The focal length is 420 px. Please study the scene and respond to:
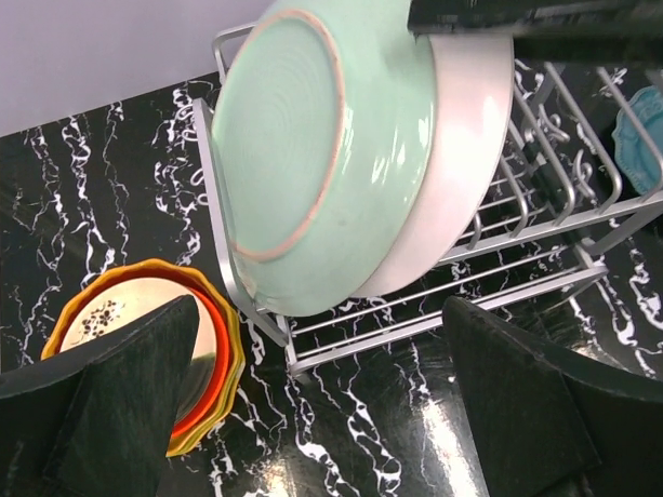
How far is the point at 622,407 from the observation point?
6.1cm

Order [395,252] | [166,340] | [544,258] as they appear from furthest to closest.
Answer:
[544,258]
[395,252]
[166,340]

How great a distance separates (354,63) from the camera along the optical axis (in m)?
0.186

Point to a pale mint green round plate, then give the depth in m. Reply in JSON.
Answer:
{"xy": [328, 140], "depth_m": 0.196}

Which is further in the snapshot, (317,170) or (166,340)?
(317,170)

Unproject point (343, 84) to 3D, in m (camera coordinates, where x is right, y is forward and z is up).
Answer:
(0.005, 0.187, 0.072)

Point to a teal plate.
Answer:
[659, 121]

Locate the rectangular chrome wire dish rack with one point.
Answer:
(544, 233)

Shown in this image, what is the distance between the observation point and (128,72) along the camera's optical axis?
574 millimetres

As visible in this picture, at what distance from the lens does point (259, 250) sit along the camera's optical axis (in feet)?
0.772

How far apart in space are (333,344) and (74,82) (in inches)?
19.24

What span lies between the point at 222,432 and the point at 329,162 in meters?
0.349

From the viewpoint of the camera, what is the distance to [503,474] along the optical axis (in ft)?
0.330

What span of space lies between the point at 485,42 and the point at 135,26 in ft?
1.657

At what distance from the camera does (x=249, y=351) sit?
1.507 feet

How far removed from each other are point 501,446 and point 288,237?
0.462 ft

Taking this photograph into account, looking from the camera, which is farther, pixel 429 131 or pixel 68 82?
pixel 68 82

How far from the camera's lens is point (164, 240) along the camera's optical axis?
0.518m

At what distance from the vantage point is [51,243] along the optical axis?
52.8cm

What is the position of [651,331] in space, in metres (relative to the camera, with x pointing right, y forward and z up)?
(0.335, 0.437, -0.086)
